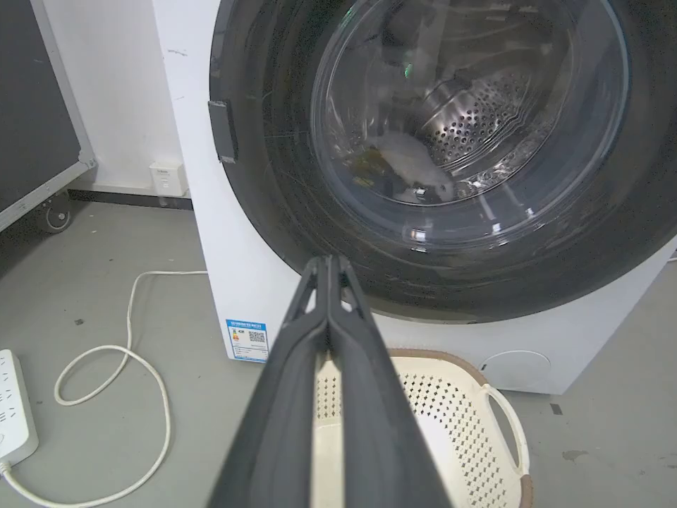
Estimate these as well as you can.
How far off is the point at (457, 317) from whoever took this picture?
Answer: 449 millimeters.
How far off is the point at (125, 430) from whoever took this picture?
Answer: 562 millimeters.
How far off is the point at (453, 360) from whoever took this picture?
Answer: 519 millimeters.
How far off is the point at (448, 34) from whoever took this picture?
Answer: 324 millimeters.
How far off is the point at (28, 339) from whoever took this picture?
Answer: 700 millimeters.
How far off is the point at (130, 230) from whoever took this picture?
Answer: 1024 millimeters.
